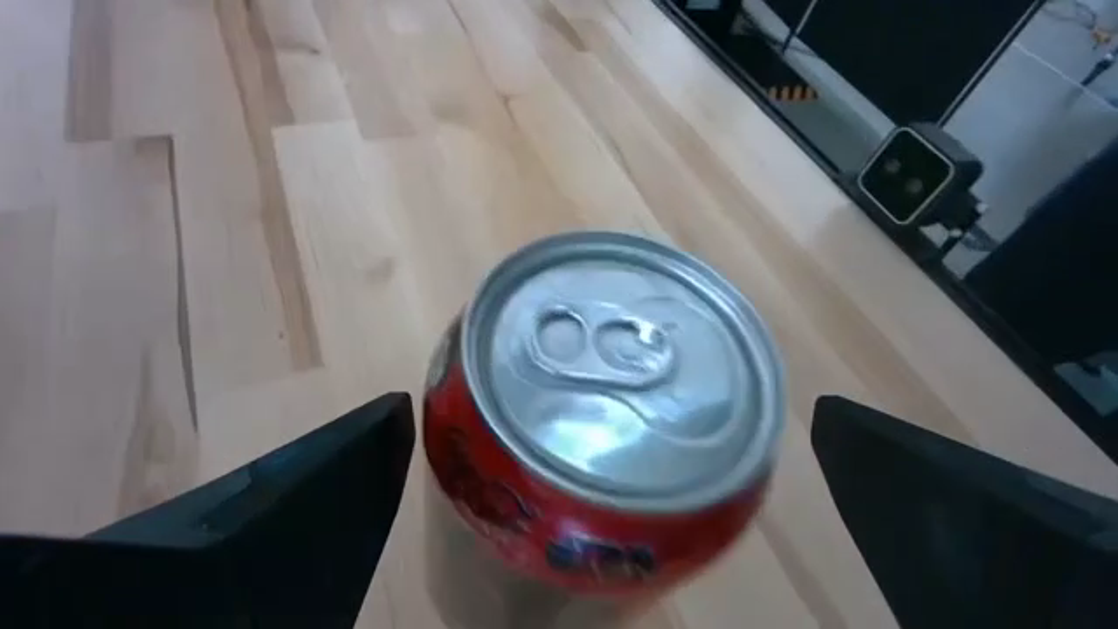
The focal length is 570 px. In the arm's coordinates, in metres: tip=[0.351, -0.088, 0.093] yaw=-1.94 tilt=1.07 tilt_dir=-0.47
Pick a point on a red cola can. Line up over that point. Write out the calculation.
Red cola can: pixel (603, 400)
Spot straight below the gripper: (616, 418)
Error right in the picture ≈ -0.008 m
Error up in the picture ≈ -0.010 m (measured in the arm's xy plane; from this camera angle, the point appears above the landing spot)
Picture right, in the arm's axes = (cos(yaw), sin(yaw)) = (cos(-1.94), sin(-1.94)) = (-0.361, -0.933)
Picture up, in the arm's axes = (-sin(yaw), cos(yaw)) = (0.933, -0.361)
Move = error right × picture right + error up × picture up = -0.008 × (-0.361, -0.933) + (-0.010) × (0.933, -0.361) = (-0.006, 0.011) m
New position = tip + move = (0.351, -0.088) + (-0.006, 0.011) = (0.345, -0.077) m
Distance to move = √((-0.006)² + 0.011²) = 0.013 m
Lined up to begin with (within 0.02 m)? 0.013 < 0.02, so yes
